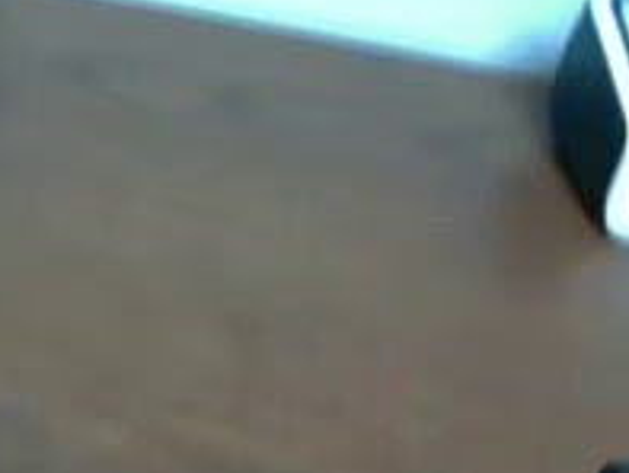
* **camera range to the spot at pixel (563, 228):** 0.55 meters
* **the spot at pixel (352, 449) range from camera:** 0.39 meters
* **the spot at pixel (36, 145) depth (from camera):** 0.48 meters
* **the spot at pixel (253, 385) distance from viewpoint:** 0.40 meters
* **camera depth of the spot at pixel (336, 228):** 0.49 meters
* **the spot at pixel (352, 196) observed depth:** 0.52 meters
